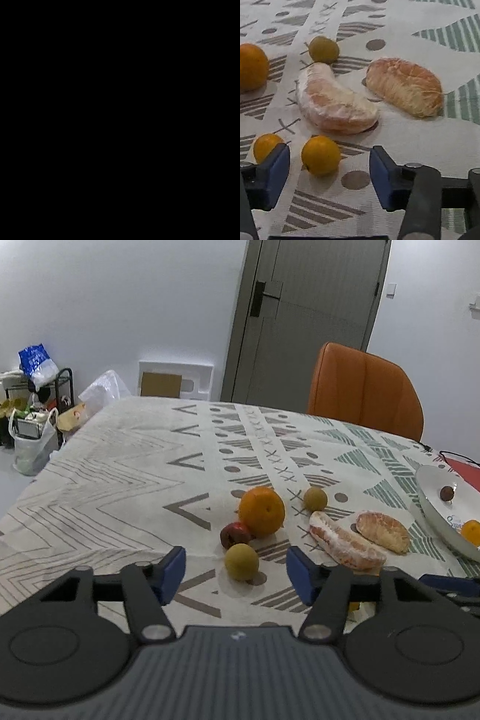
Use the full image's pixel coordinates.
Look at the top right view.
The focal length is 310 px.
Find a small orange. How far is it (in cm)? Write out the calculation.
Position in the image: (321, 156)
Edges: (305, 144), (337, 170)
Apparent span = √((337 − 305)² + (170 − 144)²) = 41 px
Actual span ≈ 2.7 cm
Distance = focal length × actual span ÷ apparent span = 310 × 2.7 ÷ 41 = 20.4 cm
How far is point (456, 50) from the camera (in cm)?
25.6
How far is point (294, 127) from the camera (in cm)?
23.6
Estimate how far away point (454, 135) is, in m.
0.193
